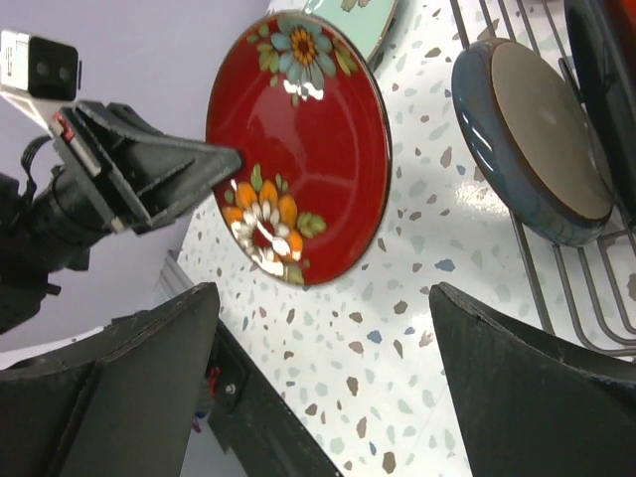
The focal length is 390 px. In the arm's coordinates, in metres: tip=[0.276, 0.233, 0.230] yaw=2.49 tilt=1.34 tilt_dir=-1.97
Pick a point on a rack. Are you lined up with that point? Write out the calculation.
Rack: pixel (612, 236)
Where the gripper would land if lowered vertically: (531, 337)
Gap right in the picture ≈ 0.068 m
Gap up in the picture ≈ 0.058 m
Picture right, in the arm's axes = (cos(yaw), sin(yaw)) = (cos(2.49), sin(2.49)) = (-0.795, 0.606)
Picture up, in the arm's axes = (-sin(yaw), cos(yaw)) = (-0.606, -0.795)
Move = gap right · picture right + gap up · picture up = 0.068 · (-0.795, 0.606) + 0.058 · (-0.606, -0.795) = (-0.089, -0.005) m
Goal = tip + move = (0.276, 0.233) + (-0.089, -0.005) = (0.187, 0.228) m
Distance to move = √((-0.089)² + (-0.005)²) = 0.089 m
Lined up (within 0.02 m)? 0.089 ≥ 0.02, so no
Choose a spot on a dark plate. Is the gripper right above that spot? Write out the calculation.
Dark plate: pixel (529, 134)
Where the gripper would land if lowered vertically: (531, 337)
Gap right in the picture ≈ 0.058 m
Gap up in the picture ≈ 0.088 m
Picture right, in the arm's axes = (cos(yaw), sin(yaw)) = (cos(2.49), sin(2.49)) = (-0.795, 0.606)
Picture up, in the arm's axes = (-sin(yaw), cos(yaw)) = (-0.606, -0.795)
Move = gap right · picture right + gap up · picture up = 0.058 · (-0.795, 0.606) + 0.088 · (-0.606, -0.795) = (-0.099, -0.035) m
Goal = tip + move = (0.276, 0.233) + (-0.099, -0.035) = (0.177, 0.198) m
Distance to move = √((-0.099)² + (-0.035)²) = 0.105 m
Lined up (within 0.02 m)? 0.105 ≥ 0.02, so no
